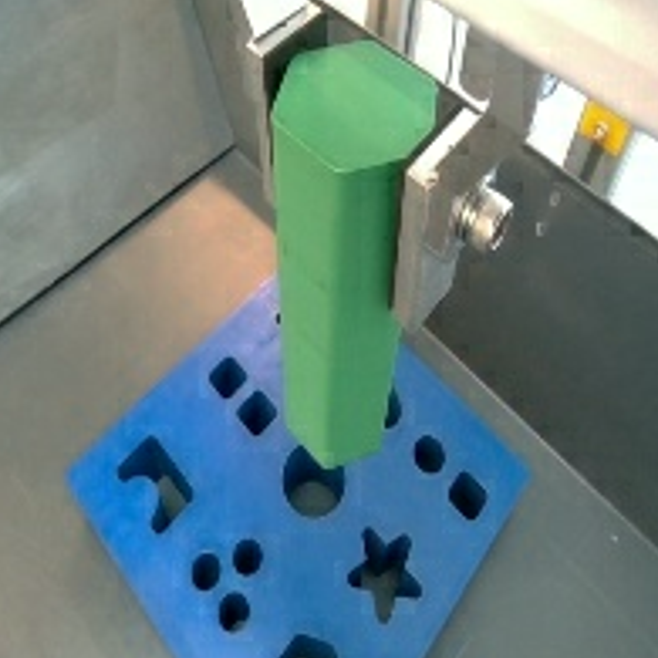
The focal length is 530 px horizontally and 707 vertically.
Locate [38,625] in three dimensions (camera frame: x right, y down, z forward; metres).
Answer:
(-0.197, 0.151, 0.349)

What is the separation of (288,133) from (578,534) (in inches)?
14.97

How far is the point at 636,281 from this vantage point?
0.321 metres

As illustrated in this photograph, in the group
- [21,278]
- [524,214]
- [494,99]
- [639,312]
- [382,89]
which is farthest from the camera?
[21,278]

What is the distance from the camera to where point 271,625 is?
0.311 metres

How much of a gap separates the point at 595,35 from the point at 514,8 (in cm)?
1.2

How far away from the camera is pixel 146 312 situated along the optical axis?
1.564ft

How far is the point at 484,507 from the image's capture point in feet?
1.165

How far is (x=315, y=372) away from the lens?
0.149 meters

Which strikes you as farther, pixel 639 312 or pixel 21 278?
pixel 21 278

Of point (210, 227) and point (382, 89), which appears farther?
point (210, 227)

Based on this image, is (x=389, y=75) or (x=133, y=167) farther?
(x=133, y=167)

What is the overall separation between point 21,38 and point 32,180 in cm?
8.7

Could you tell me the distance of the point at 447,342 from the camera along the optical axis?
46.8 centimetres

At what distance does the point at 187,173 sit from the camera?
560 millimetres

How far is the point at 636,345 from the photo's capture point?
13.35 inches

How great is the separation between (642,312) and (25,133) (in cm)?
48.9

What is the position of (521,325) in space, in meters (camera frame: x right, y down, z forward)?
(0.145, -0.002, 0.398)

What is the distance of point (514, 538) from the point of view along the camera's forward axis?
1.298 ft

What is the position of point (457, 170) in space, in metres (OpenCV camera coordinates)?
(0.026, -0.024, 0.106)

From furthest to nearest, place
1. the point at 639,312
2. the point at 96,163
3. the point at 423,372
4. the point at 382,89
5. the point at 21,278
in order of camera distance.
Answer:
the point at 96,163, the point at 21,278, the point at 423,372, the point at 639,312, the point at 382,89

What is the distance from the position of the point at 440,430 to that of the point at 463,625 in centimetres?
10.3

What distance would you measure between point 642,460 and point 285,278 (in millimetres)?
343
